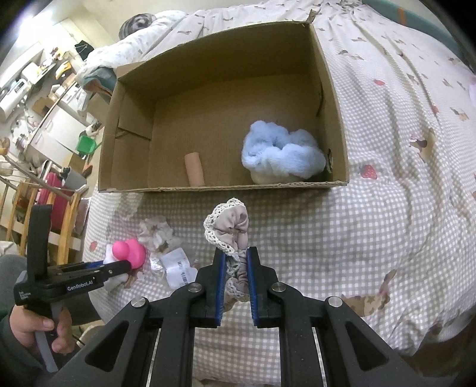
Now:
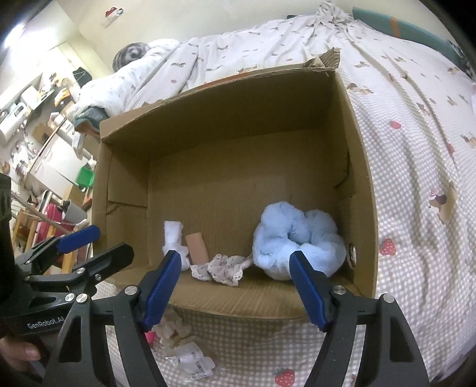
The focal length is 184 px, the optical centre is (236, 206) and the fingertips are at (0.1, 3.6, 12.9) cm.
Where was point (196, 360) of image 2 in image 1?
[181, 271]
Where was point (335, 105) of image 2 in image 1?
[311, 51]
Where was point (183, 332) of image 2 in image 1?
[173, 244]
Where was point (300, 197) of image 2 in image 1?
[286, 123]
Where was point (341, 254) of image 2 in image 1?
[321, 159]
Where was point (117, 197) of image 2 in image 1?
[127, 126]
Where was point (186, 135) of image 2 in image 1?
[190, 76]
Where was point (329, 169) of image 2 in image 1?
[312, 102]
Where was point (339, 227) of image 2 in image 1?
[318, 143]
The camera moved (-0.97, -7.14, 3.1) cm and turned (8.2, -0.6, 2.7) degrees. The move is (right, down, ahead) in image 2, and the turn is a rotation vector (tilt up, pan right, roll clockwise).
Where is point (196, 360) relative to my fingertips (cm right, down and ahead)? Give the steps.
Same point in image 1: (181, 271)
Lens distortion: too large to triangulate
Estimated depth: about 14.8 cm
Right of the camera: about -4.6 cm
Down from the camera: about 17.4 cm
From the fingertips = (right, down, depth) - fingertips = (-4.6, 17.4, 14.8) - (0.1, 3.6, 12.9) = (-4.7, 13.8, 1.9) cm
Between the fingers? no
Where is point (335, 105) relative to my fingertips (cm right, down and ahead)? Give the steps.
Same point in image 1: (311, 51)
Lens distortion: too large to triangulate
Estimated depth: about 12.6 cm
Right of the camera: about 8.7 cm
Down from the camera: about -8.9 cm
From the fingertips = (right, down, depth) - fingertips = (8.7, -8.9, 12.6) - (0.1, 3.6, 12.9) = (8.6, -12.5, -0.3) cm
Between the fingers? no
